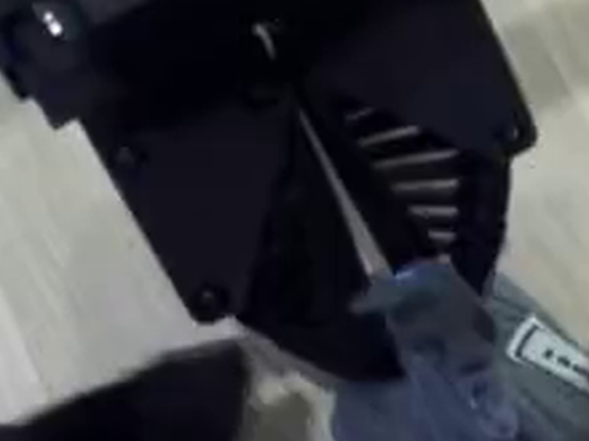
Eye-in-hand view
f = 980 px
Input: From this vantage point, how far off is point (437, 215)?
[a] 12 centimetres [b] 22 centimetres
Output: b
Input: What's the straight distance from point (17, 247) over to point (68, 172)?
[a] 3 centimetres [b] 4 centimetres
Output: a
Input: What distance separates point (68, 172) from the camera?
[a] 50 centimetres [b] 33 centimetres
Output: b
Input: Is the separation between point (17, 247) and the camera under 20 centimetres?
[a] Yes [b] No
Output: b
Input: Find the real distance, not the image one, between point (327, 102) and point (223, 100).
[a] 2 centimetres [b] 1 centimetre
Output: a
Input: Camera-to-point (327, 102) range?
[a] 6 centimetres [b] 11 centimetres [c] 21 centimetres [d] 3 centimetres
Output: c
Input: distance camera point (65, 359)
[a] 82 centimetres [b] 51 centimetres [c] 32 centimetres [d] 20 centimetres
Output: c
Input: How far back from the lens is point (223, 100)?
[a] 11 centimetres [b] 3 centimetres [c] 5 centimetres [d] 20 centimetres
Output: d
